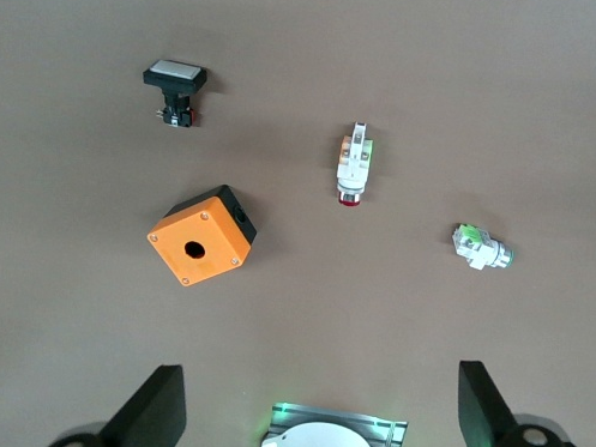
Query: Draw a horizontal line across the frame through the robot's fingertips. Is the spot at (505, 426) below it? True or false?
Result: True
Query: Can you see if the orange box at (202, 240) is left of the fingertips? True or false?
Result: True
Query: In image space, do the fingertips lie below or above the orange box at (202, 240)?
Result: Below
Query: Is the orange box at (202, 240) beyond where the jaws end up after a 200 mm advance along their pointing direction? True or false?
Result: True
